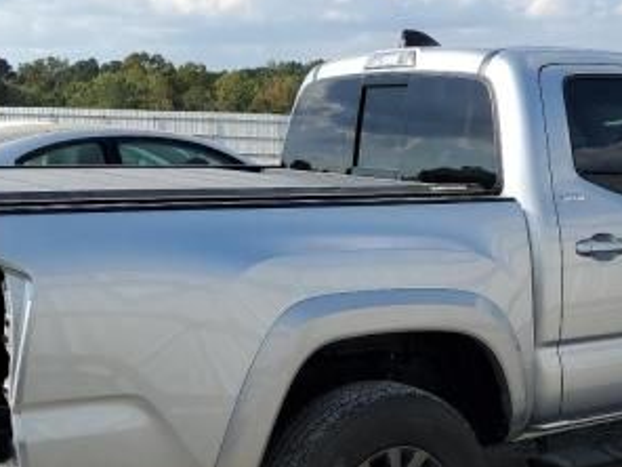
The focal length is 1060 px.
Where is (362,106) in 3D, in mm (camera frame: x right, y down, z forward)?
(237, -570, 4853)

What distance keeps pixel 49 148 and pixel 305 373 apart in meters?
5.18

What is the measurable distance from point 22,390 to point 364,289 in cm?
107

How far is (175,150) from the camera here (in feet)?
28.4

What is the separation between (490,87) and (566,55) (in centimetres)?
39

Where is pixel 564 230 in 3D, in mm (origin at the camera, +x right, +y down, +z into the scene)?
(929, -15, 3842)

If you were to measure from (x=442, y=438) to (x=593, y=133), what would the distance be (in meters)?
1.40

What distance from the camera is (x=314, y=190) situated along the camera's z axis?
3.61 metres

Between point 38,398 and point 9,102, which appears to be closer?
point 38,398

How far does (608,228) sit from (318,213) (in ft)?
4.03

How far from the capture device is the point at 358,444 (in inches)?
131

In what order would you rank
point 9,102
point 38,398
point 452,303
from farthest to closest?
point 9,102 → point 452,303 → point 38,398

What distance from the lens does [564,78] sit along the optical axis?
13.4ft

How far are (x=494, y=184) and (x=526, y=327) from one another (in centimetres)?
56

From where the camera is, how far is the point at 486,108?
407 cm

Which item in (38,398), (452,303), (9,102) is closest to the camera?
(38,398)

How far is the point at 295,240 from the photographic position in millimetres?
3302

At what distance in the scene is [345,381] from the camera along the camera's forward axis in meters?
3.73

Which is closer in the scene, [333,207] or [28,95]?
[333,207]

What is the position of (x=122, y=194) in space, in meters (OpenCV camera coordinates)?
(-0.56, -0.11, 3.31)

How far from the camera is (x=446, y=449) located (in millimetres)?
3517

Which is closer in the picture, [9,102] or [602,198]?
[602,198]

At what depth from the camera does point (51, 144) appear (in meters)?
8.30
